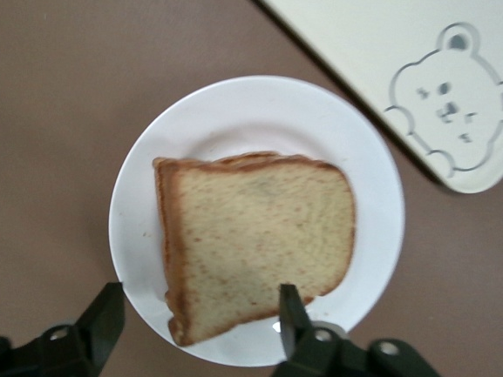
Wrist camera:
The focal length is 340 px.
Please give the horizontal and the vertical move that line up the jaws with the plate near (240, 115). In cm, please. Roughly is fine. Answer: Right 2 cm; up 9 cm.
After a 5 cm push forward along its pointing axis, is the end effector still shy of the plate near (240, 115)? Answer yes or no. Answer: Yes.
